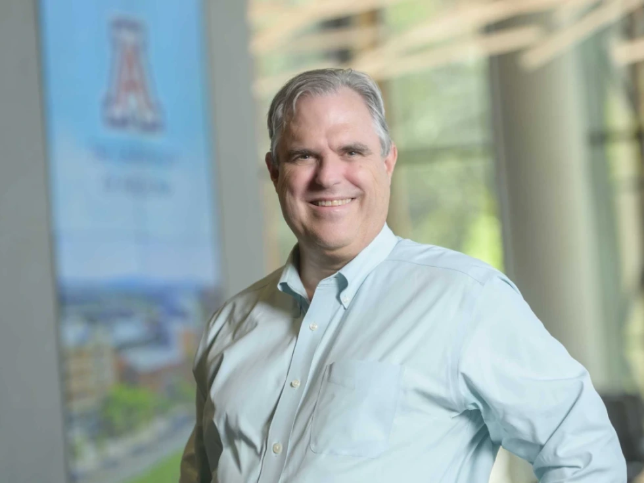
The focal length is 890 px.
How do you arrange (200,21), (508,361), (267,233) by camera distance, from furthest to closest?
(267,233) → (200,21) → (508,361)

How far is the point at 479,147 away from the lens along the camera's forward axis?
966 cm

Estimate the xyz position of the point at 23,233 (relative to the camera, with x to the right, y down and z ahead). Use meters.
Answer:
(-1.18, -0.03, 3.54)

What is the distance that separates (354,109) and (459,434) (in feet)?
2.05

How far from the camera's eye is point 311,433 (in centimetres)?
155

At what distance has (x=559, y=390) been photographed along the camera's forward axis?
1497 mm

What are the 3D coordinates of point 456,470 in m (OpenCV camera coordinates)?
(0.24, 0.41, 1.58)

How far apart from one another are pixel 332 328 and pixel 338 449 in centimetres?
25

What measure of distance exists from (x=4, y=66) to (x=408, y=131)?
6.93 m

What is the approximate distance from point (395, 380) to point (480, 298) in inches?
8.1

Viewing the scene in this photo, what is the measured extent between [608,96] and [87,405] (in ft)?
21.7

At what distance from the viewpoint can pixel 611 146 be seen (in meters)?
8.72

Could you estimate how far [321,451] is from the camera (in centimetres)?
153

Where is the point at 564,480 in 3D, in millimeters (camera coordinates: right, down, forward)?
(405, 398, 1475)

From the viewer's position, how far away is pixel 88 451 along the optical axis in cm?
381

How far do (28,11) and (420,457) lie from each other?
9.33ft

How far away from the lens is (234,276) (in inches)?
203

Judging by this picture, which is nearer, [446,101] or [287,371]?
[287,371]

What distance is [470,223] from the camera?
9739 millimetres

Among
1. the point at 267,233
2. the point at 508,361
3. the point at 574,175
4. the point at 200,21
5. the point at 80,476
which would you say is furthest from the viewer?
the point at 267,233

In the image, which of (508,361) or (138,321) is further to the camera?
(138,321)

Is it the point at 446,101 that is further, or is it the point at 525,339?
the point at 446,101

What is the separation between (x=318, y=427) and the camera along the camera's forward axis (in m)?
1.55
